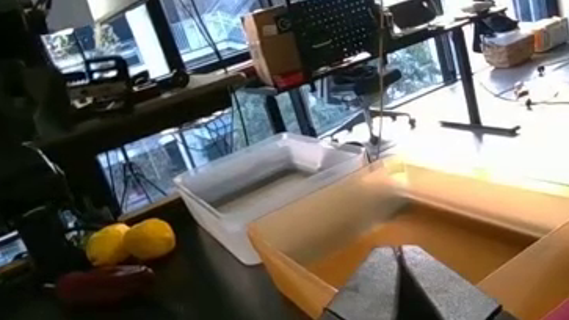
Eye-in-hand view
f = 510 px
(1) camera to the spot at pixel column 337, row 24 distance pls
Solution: about 259.2 cm
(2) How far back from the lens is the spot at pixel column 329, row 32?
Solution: about 258.8 cm
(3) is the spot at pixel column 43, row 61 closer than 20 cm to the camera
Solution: no
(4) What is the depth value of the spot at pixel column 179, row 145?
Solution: about 346.1 cm
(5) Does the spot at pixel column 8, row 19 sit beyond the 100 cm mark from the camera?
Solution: no
